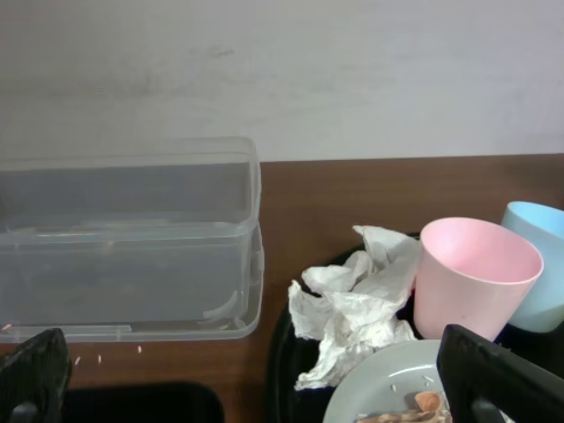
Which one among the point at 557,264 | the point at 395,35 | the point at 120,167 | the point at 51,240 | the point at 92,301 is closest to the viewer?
the point at 51,240

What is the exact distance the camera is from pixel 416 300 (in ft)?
0.989

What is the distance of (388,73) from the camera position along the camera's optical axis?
22.57 inches

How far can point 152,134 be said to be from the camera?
0.585 metres

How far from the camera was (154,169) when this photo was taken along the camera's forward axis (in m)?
0.431

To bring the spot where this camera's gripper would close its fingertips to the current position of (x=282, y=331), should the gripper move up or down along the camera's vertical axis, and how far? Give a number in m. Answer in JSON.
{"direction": "down", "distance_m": 0.059}

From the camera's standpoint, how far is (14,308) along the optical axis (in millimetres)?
299

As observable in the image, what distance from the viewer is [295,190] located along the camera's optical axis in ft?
1.772

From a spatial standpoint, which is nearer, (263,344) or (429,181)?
(263,344)

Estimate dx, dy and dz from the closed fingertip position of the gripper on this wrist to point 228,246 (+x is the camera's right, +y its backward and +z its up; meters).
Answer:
(-0.031, -0.175, 0.009)

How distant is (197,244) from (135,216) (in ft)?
0.750

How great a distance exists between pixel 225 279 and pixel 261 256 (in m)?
0.099

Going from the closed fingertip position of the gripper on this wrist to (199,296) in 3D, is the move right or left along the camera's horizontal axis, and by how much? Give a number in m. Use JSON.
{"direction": "left", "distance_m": 0.061}

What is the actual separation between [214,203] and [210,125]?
180mm

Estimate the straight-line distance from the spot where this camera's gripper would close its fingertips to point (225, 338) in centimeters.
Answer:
23.2

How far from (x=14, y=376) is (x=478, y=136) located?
0.695 m

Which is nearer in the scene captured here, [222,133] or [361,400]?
[361,400]

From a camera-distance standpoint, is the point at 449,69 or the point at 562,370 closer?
the point at 562,370

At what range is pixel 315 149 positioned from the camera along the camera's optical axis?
2.048 ft

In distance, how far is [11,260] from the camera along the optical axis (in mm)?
264

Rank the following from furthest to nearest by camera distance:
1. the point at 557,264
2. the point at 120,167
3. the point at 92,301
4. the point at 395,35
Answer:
the point at 395,35
the point at 120,167
the point at 92,301
the point at 557,264

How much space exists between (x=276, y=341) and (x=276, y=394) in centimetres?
4.3

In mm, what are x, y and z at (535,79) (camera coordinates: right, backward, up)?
(383, -599, 201)

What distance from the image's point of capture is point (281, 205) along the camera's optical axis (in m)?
0.506

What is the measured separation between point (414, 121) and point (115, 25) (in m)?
0.463

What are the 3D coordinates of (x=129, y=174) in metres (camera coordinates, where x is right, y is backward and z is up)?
(-0.177, -0.432, 0.043)

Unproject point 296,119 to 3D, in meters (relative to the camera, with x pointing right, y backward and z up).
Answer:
(0.021, -0.595, 0.143)
